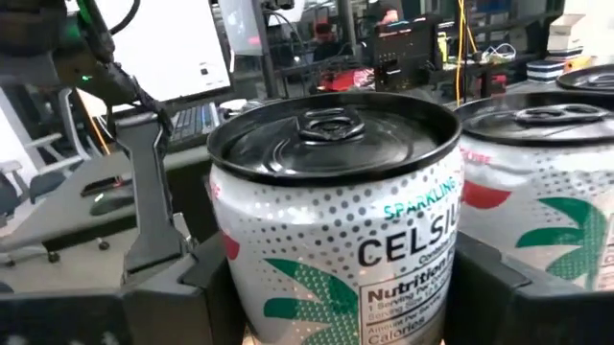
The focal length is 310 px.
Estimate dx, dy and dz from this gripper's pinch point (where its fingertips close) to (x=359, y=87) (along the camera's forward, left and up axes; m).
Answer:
(2.359, -0.351, 0.694)

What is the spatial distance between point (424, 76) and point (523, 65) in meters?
2.68

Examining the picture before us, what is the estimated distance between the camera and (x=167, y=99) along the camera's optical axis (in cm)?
272.7

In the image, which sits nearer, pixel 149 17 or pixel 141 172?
pixel 141 172

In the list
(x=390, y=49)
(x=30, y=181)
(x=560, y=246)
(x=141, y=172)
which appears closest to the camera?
(x=560, y=246)

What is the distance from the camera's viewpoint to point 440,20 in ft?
6.85

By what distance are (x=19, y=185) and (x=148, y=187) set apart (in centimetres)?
281.4

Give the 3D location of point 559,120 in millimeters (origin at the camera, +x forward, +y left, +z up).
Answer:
(87, -70, 15)

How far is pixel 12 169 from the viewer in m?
2.39

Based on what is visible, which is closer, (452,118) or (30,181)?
(452,118)

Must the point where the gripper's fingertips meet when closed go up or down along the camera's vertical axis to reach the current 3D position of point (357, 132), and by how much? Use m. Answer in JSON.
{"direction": "up", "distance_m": 0.028}

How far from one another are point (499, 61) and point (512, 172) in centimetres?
294.3

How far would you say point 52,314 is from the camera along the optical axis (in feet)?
0.11

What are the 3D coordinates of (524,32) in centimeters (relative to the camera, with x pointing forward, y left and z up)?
(386.2, -264.8, 176.9)

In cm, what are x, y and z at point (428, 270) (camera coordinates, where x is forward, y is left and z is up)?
(6.3, -2.3, -2.0)

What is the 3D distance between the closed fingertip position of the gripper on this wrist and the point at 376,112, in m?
0.04

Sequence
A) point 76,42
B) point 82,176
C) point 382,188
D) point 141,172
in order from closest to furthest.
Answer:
1. point 382,188
2. point 76,42
3. point 141,172
4. point 82,176

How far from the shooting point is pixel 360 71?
2.48 meters

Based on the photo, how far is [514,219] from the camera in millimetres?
93

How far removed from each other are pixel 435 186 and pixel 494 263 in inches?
1.07

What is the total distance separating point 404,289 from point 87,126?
2.91m

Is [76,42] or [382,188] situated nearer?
[382,188]

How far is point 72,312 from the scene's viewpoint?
0.112 ft

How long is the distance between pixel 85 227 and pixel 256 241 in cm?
83.8

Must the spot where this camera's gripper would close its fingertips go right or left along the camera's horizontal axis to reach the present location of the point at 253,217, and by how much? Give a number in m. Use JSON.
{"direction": "left", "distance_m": 0.022}

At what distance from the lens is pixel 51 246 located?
27.73 inches

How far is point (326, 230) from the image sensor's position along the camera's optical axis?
0.06 metres
